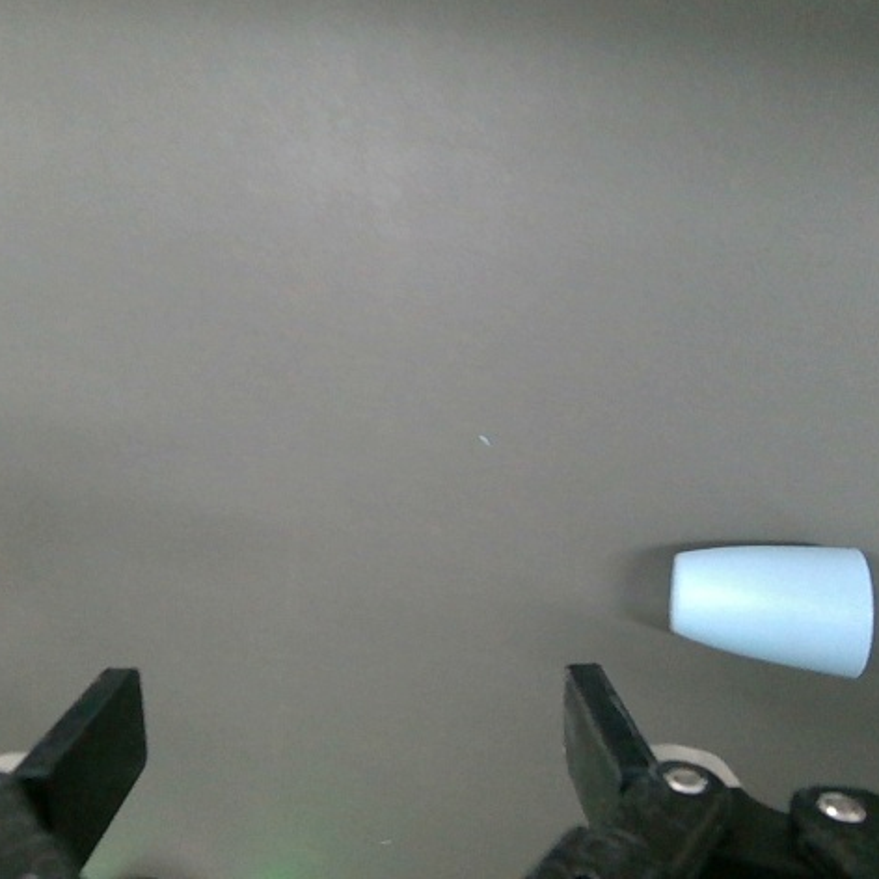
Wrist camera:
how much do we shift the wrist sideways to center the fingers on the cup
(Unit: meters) Just about 0.232 metres right.
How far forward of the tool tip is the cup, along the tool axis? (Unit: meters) Around 0.258 metres to go.
